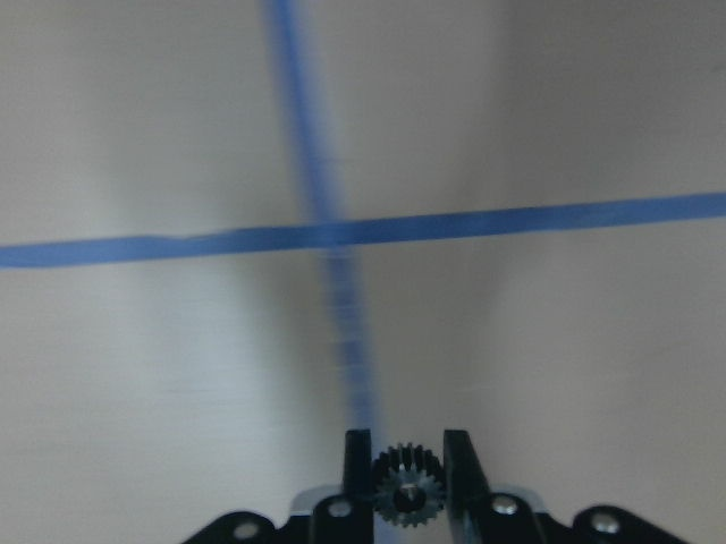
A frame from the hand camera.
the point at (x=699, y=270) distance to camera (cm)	21
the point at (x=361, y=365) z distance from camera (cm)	22
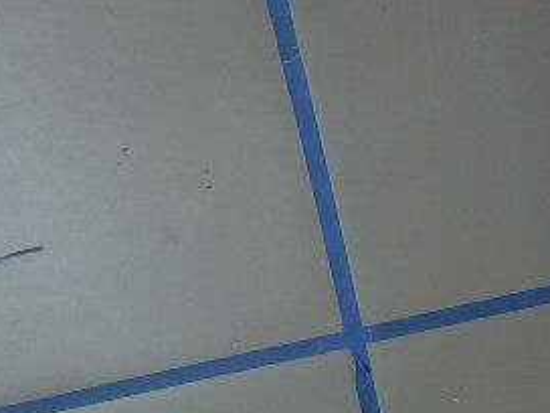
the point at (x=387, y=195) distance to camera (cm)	49
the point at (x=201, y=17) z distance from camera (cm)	46
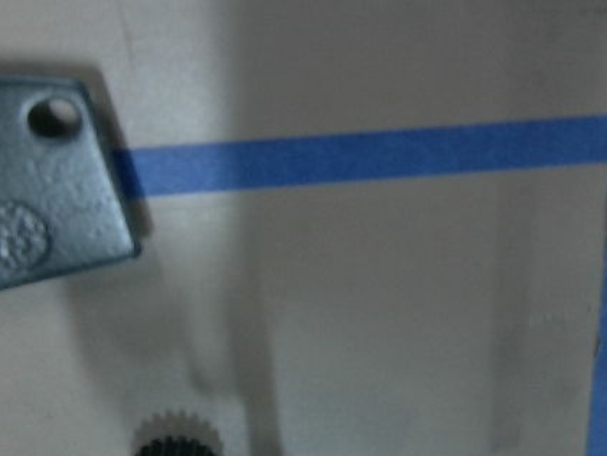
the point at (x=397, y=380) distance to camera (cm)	15
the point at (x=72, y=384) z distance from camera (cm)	15
